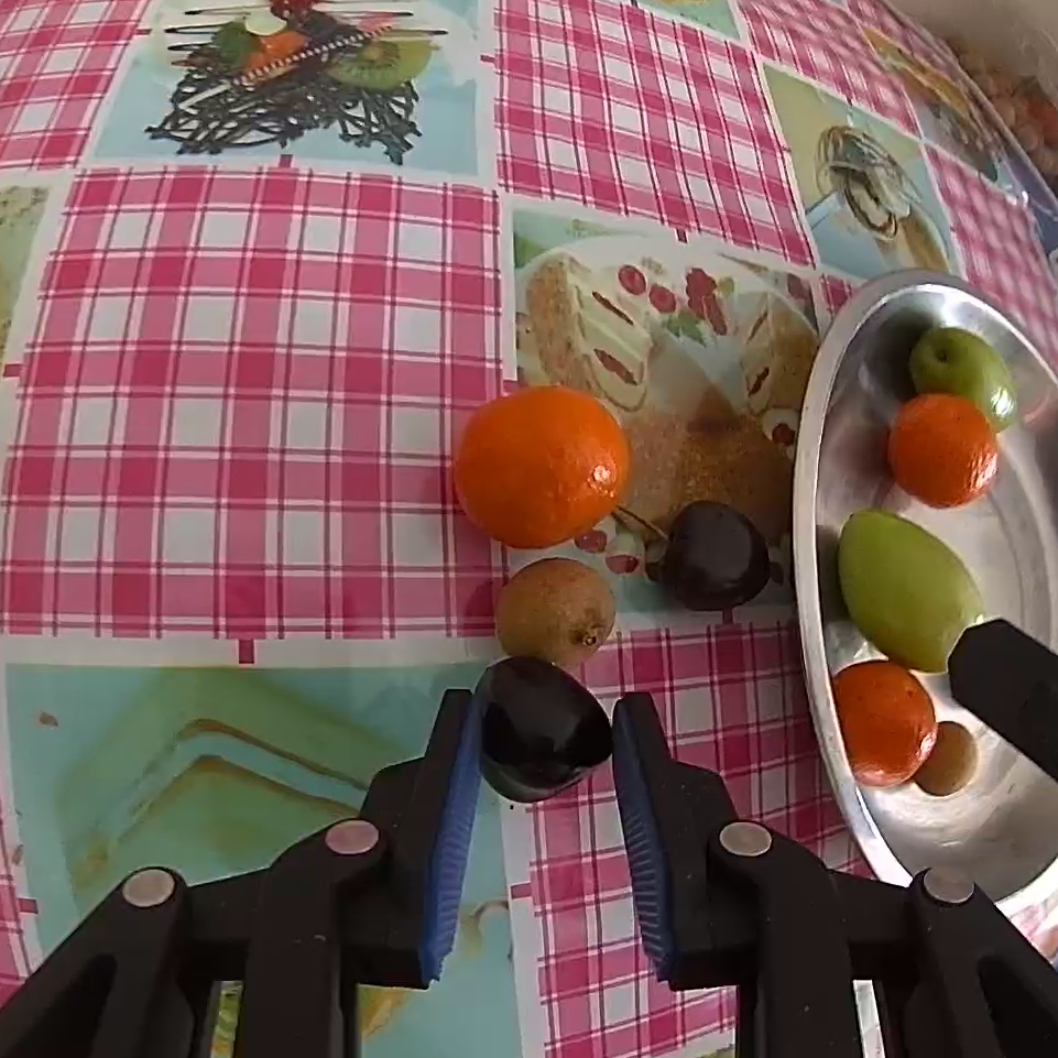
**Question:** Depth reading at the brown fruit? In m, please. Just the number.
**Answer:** 0.14

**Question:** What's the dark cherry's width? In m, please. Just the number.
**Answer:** 0.03

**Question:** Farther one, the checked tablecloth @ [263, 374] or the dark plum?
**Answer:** checked tablecloth

